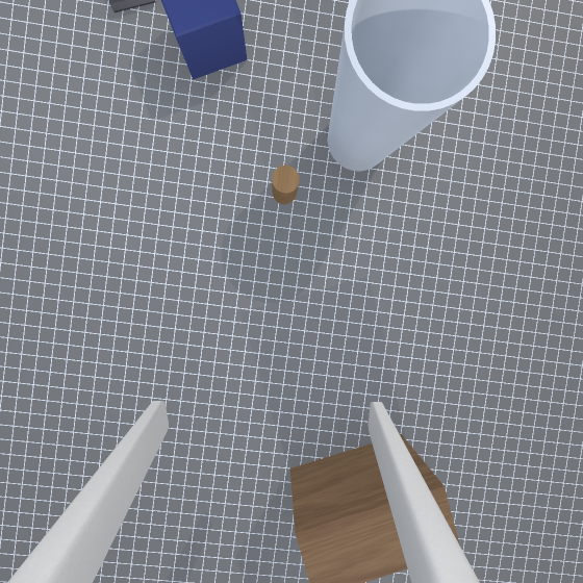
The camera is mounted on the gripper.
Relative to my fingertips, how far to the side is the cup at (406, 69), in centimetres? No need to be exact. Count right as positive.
+7

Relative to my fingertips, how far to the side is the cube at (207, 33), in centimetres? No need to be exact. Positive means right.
-4

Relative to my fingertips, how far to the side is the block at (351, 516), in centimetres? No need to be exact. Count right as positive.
+4

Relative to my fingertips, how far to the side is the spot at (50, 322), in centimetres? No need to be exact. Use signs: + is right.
-17

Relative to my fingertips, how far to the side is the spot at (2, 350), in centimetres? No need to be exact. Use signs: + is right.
-20

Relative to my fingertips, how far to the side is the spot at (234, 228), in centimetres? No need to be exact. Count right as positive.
-3

